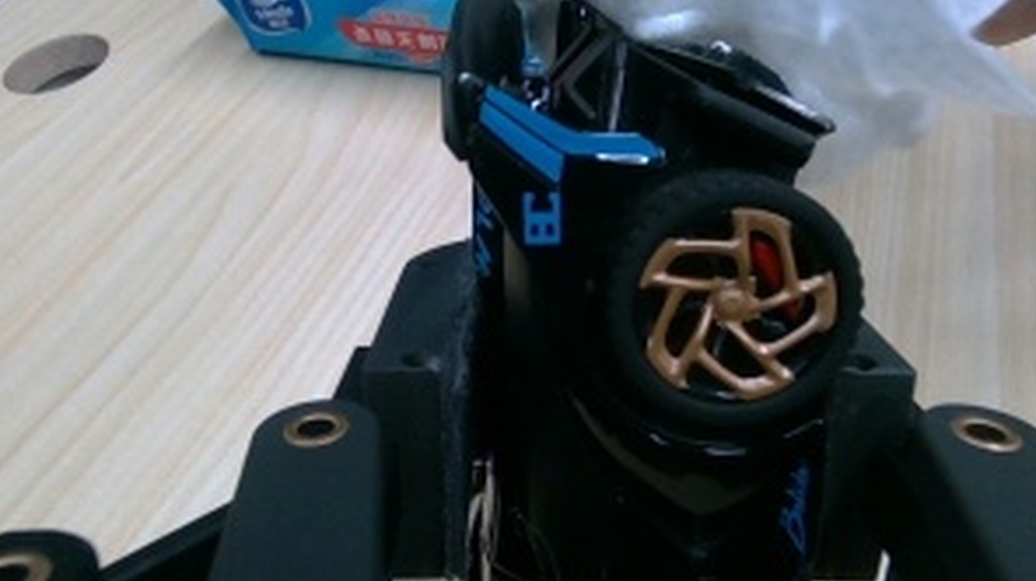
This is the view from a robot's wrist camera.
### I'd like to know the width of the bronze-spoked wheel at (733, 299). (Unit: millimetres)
25 millimetres

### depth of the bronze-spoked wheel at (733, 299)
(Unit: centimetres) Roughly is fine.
7 centimetres

